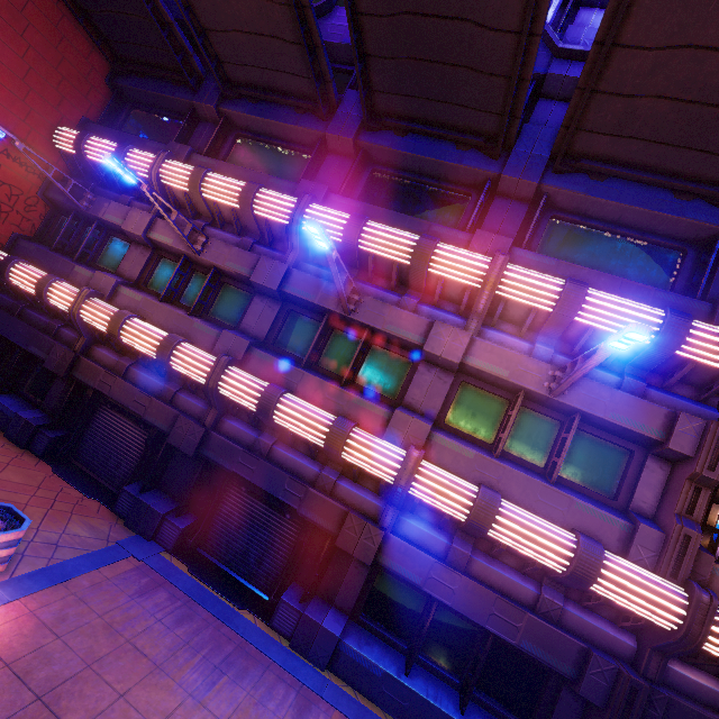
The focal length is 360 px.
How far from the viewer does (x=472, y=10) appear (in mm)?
6648

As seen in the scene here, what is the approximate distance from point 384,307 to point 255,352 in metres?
3.52

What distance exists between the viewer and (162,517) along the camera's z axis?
8.84 metres

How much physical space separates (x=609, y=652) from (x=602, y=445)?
381cm

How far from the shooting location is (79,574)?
271 inches

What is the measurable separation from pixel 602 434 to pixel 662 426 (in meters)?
1.02

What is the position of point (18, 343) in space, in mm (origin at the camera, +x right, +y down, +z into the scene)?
(-10603, -507, 11180)

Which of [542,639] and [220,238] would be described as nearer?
[542,639]

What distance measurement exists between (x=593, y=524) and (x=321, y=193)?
32.3 feet

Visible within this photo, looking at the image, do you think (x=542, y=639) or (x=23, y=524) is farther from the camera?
(x=542, y=639)

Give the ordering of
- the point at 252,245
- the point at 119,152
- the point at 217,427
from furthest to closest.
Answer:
the point at 119,152 > the point at 252,245 > the point at 217,427

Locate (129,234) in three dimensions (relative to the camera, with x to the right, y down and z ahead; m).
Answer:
(-7.13, -3.89, 11.16)

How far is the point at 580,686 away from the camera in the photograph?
6367mm

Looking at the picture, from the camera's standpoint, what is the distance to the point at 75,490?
31.0ft

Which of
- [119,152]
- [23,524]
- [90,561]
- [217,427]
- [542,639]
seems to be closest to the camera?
[23,524]

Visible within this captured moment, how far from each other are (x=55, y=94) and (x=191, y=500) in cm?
1371

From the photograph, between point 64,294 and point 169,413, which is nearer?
point 169,413

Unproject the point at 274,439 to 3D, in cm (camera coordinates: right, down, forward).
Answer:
(-213, 202, 903)

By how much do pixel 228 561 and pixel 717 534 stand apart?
419 inches

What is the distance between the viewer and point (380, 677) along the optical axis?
7176mm

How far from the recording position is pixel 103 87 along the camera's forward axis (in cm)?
1281

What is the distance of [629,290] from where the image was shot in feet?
25.1

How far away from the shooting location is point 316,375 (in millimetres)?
8867
